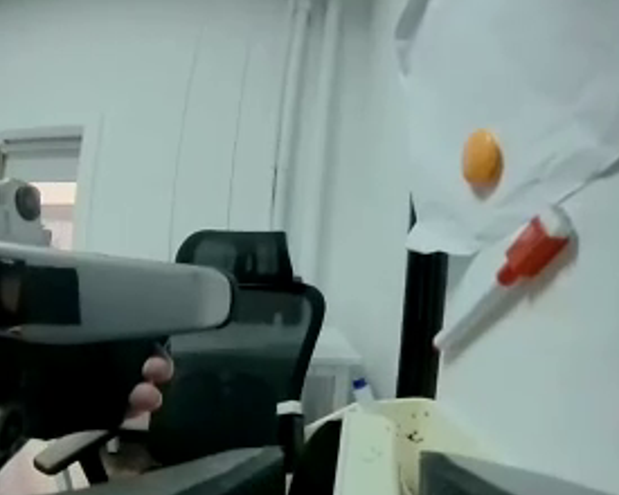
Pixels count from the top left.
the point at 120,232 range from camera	1.82 meters
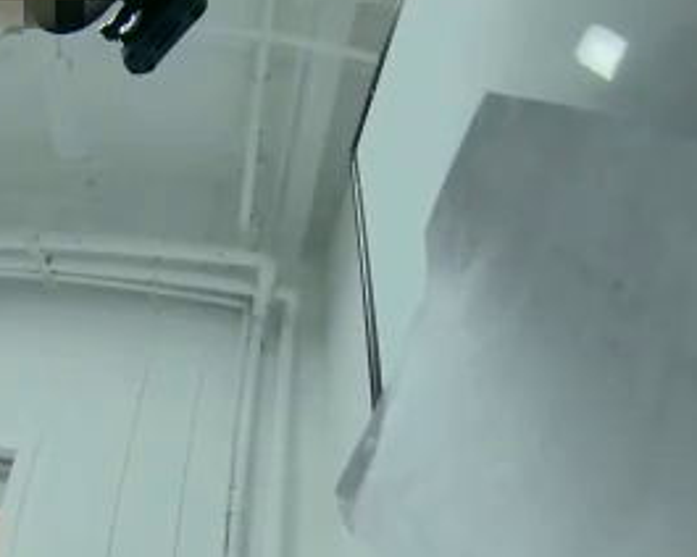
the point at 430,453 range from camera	0.18 meters
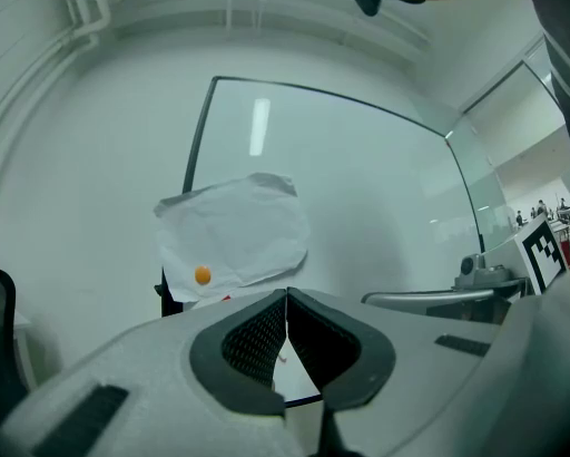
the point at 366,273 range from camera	0.37 meters
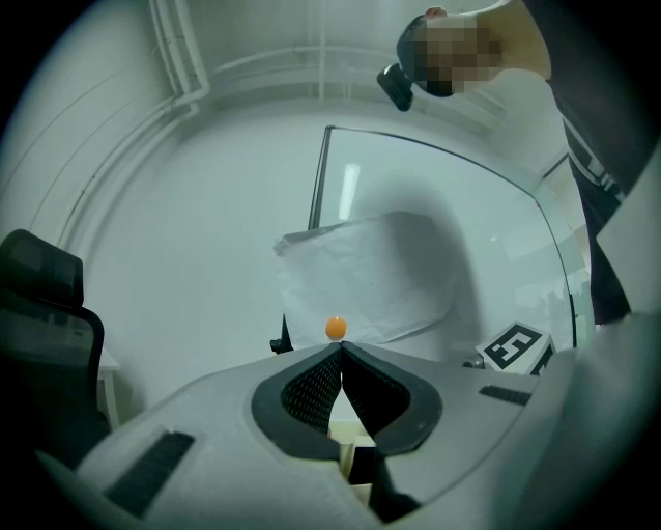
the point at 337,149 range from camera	0.37 meters
